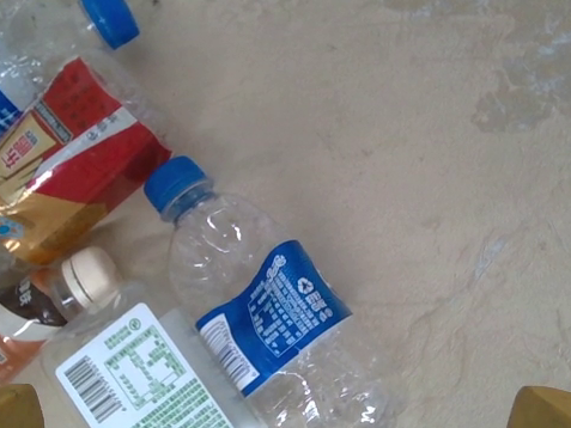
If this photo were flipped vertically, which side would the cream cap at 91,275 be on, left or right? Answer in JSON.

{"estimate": "left"}

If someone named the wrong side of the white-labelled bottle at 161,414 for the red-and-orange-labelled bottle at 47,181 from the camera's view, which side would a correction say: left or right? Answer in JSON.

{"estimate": "left"}

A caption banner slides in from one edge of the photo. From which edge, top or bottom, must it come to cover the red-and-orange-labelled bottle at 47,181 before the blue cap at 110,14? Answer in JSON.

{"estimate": "bottom"}

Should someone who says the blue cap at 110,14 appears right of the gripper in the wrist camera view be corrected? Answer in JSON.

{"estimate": "yes"}

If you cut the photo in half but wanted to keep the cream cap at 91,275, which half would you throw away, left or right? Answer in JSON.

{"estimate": "right"}

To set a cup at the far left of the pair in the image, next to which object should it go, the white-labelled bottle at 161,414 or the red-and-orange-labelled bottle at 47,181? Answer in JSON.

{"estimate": "the red-and-orange-labelled bottle"}

